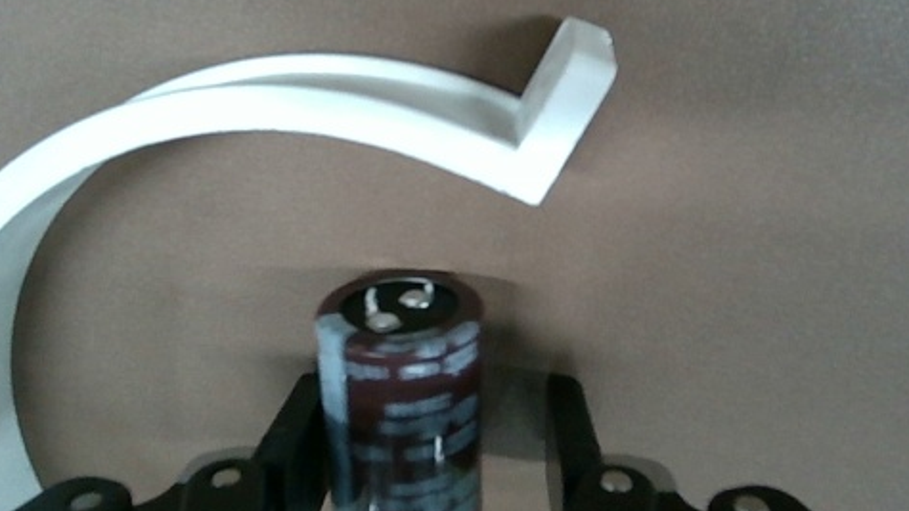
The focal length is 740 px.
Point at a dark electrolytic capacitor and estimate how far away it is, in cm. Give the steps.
Position in the image: (397, 333)
Opposite edges: (326, 418), (479, 418)
Size in the image = 479 − 326 = 153 px
True size ≈ 2.7 cm
Distance = focal length × true size / size in the image = 740 × 2.7 / 153 = 13.1 cm
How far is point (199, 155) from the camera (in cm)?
14.2
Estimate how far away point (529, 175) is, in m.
0.113
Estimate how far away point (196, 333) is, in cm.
15.3
